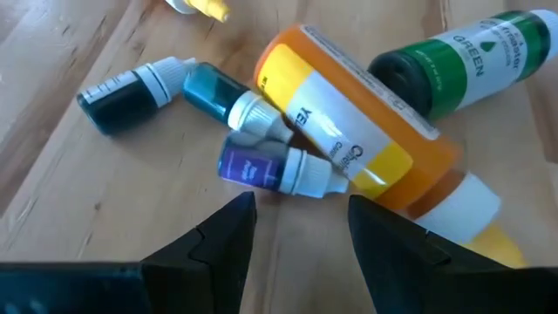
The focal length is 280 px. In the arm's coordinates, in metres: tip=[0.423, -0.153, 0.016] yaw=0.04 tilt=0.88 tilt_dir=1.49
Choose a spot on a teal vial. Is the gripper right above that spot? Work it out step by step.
Teal vial: pixel (220, 93)
Where the gripper would land: (306, 208)
Offset right in the image ~ -0.036 m
Offset up in the image ~ 0.040 m
Image right, in the arm's axes = (cos(yaw), sin(yaw)) = (cos(0.04), sin(0.04)) = (0.999, 0.040)
Image up, in the arm's axes = (-sin(yaw), cos(yaw)) = (-0.040, 0.999)
Move = offset right * image right + offset up * image up = -0.036 * (0.999, 0.040) + 0.040 * (-0.040, 0.999) = (-0.038, 0.039) m
New position = tip + move = (0.423, -0.153) + (-0.038, 0.039) = (0.385, -0.114) m
Length of the move = sqrt((-0.038)**2 + 0.039**2) = 0.054 m
Lined up (within 0.02 m)? 0.054 >= 0.02, so no
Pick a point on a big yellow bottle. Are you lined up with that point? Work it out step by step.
Big yellow bottle: pixel (366, 151)
Where the gripper would land: (306, 208)
Offset right in the image ~ 0.014 m
Offset up in the image ~ 0.011 m
Image right, in the arm's axes = (cos(yaw), sin(yaw)) = (cos(0.04), sin(0.04)) = (0.999, 0.040)
Image up, in the arm's axes = (-sin(yaw), cos(yaw)) = (-0.040, 0.999)
Move = offset right * image right + offset up * image up = 0.014 * (0.999, 0.040) + 0.011 * (-0.040, 0.999) = (0.014, 0.012) m
New position = tip + move = (0.423, -0.153) + (0.014, 0.012) = (0.437, -0.141) m
Length of the move = sqrt(0.014**2 + 0.012**2) = 0.018 m
Lined up (within 0.02 m)? 0.018 < 0.02, so yes
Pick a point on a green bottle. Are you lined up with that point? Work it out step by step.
Green bottle: pixel (461, 59)
Where the gripper would land: (306, 208)
Offset right in the image ~ 0.057 m
Offset up in the image ~ 0.052 m
Image right, in the arm's axes = (cos(yaw), sin(yaw)) = (cos(0.04), sin(0.04)) = (0.999, 0.040)
Image up, in the arm's axes = (-sin(yaw), cos(yaw)) = (-0.040, 0.999)
Move = offset right * image right + offset up * image up = 0.057 * (0.999, 0.040) + 0.052 * (-0.040, 0.999) = (0.055, 0.054) m
New position = tip + move = (0.423, -0.153) + (0.055, 0.054) = (0.478, -0.099) m
Length of the move = sqrt(0.055**2 + 0.054**2) = 0.077 m
Lined up (within 0.02 m)? 0.077 >= 0.02, so no
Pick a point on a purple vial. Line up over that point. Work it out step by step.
Purple vial: pixel (272, 170)
Where the gripper would land: (306, 208)
Offset right in the image ~ -0.015 m
Offset up in the image ~ 0.009 m
Image right, in the arm's axes = (cos(yaw), sin(yaw)) = (cos(0.04), sin(0.04)) = (0.999, 0.040)
Image up, in the arm's axes = (-sin(yaw), cos(yaw)) = (-0.040, 0.999)
Move = offset right * image right + offset up * image up = -0.015 * (0.999, 0.040) + 0.009 * (-0.040, 0.999) = (-0.015, 0.008) m
New position = tip + move = (0.423, -0.153) + (-0.015, 0.008) = (0.408, -0.145) m
Length of the move = sqrt((-0.015)**2 + 0.008**2) = 0.017 m
Already lined up (within 0.02 m)? 0.017 < 0.02, so yes
